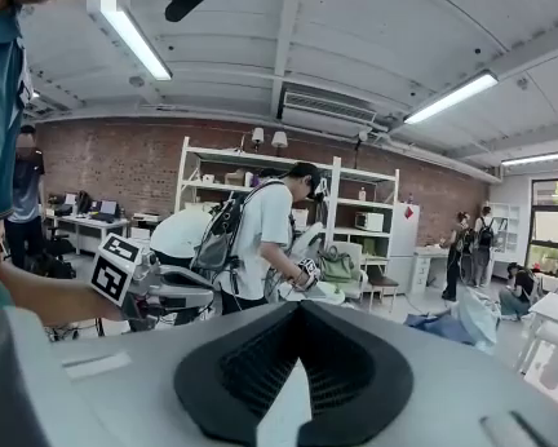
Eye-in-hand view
The distance from the camera to the spot at pixel [438, 255] is 2.9 m.
Between the spot at pixel [132, 153] and the spot at pixel [297, 278], the one more in the foreground is the spot at pixel [297, 278].
The range from the camera to the spot at pixel [249, 124] is 3.0 m.
In this image, the depth of the spot at pixel [299, 145] is roughly 3.1 m.
From the lens, the spot at pixel [393, 169] is about 3.2 m away.
